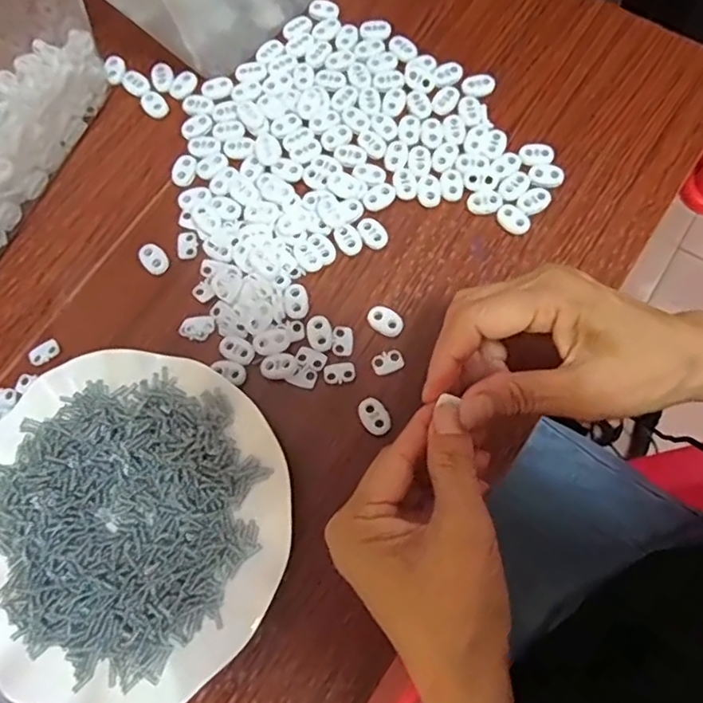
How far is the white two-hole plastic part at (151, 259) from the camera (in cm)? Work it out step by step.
Opposite edges: (141, 247), (166, 271)
Actual size ≈ 2.3 cm
Size in the image = √((166 − 141)² + (271 − 247)²) = 35 px
Focal length ≈ 610 px
Distance = focal length × actual size / size in the image = 610 × 2.3 / 35 = 40.1 cm
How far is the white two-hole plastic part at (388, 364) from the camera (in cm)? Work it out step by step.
Opposite edges: (372, 367), (403, 356)
Actual size ≈ 2.0 cm
Size in the image = √((403 − 372)² + (367 − 356)²) = 33 px
Distance = focal length × actual size / size in the image = 610 × 2.0 / 33 = 37.0 cm
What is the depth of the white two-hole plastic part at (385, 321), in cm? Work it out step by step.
Opposite edges: (368, 311), (402, 331)
Actual size ≈ 2.4 cm
Size in the image = √((402 − 368)² + (331 − 311)²) = 39 px
Distance = focal length × actual size / size in the image = 610 × 2.4 / 39 = 37.5 cm
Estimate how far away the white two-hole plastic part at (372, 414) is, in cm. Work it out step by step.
Opposite edges: (362, 400), (385, 434)
Actual size ≈ 2.4 cm
Size in the image = √((385 − 362)² + (434 − 400)²) = 41 px
Distance = focal length × actual size / size in the image = 610 × 2.4 / 41 = 35.7 cm
